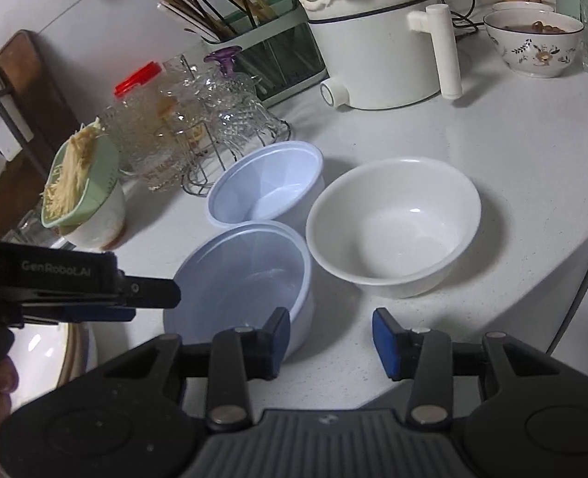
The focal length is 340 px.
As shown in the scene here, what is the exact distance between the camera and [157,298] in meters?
0.19

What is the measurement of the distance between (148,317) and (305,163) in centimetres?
21.9

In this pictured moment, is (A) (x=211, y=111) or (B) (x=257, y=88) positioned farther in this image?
(B) (x=257, y=88)

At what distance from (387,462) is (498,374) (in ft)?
0.12

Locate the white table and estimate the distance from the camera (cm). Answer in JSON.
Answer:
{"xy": [533, 170], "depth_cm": 24.5}

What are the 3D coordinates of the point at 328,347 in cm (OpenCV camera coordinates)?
(2.2, 7.2, 21.9)

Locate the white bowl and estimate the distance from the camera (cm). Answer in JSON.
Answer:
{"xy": [394, 225], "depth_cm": 26.8}

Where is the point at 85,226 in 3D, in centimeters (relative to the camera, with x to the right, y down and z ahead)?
(-27.0, -1.4, 38.1)

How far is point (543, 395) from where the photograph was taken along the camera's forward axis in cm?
5.0

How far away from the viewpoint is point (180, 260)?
35.4 centimetres

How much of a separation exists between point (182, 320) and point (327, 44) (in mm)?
346

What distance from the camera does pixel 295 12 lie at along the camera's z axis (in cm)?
45.8

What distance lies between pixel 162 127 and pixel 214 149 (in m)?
0.09

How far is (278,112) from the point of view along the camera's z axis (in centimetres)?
51.7

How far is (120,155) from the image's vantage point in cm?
43.8

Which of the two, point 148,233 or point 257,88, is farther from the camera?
point 257,88

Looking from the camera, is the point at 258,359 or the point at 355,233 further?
the point at 355,233

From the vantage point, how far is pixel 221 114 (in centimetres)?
35.8

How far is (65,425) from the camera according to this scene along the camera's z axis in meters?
0.05
